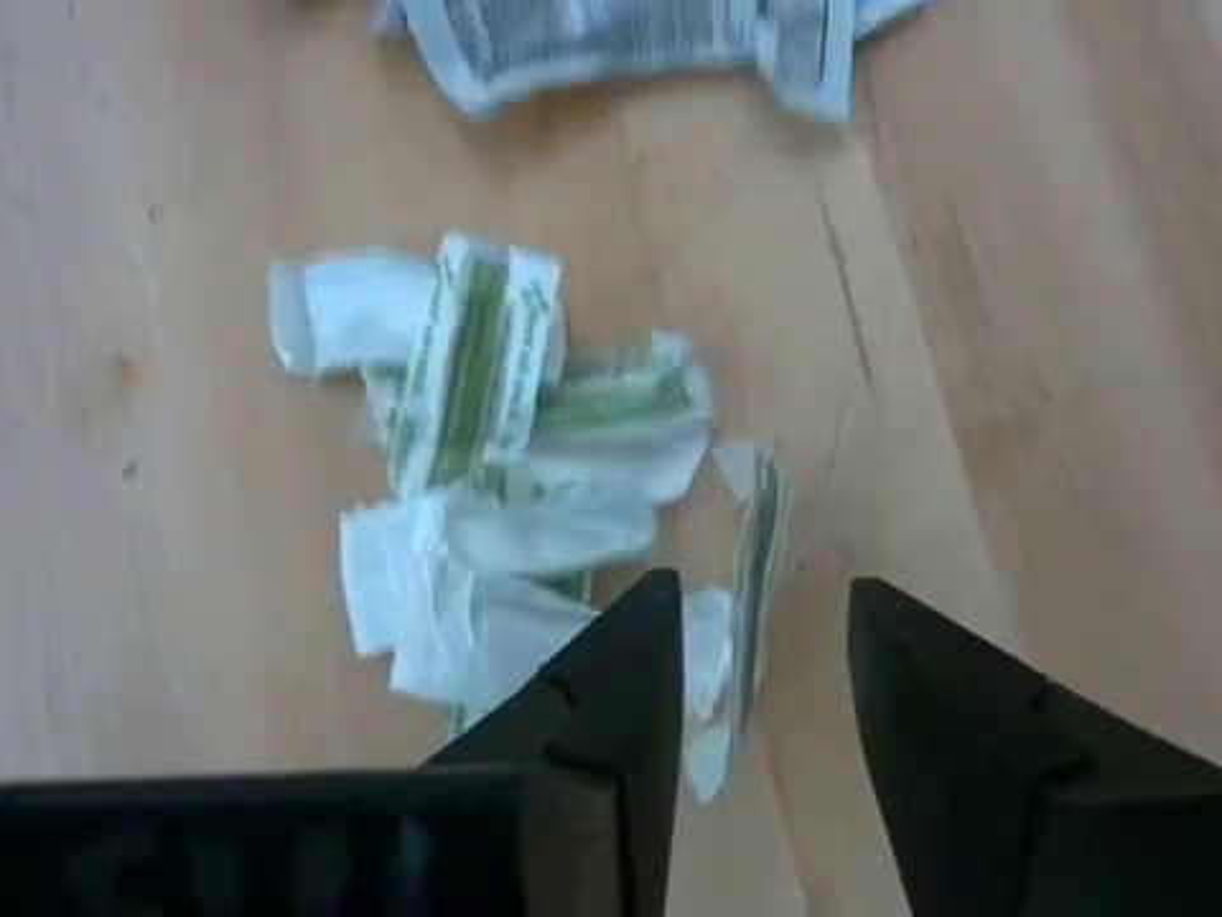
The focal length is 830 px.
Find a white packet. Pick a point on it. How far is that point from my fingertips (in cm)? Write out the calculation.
Where the fingertips would meet: pixel (776, 611), depth ≈ 11.0 cm
White packet: pixel (350, 301), depth ≈ 14.3 cm
Forward = object depth − fingertip depth = 14.3 − 11.0 = 3.3 cm
Right of the fingertips ≈ -7.1 cm
Down from the fingertips ≈ -4.8 cm
Total distance = √(forward² + right² + down²) = √(3.3² + (-7.1)² + (-4.8)²) = 9.2 cm
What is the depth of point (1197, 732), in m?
0.139
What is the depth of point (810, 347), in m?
0.149
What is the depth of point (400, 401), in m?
0.141
